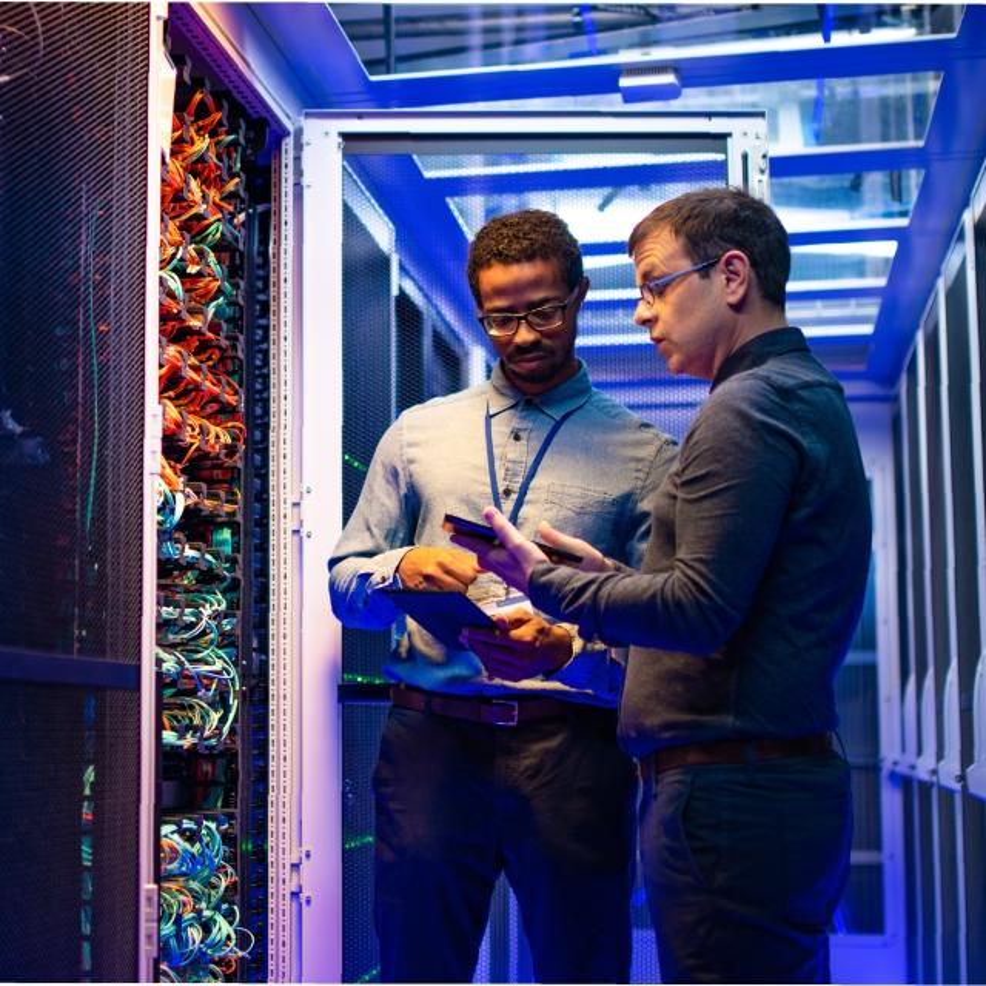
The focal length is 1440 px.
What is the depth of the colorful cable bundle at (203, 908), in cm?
326.0
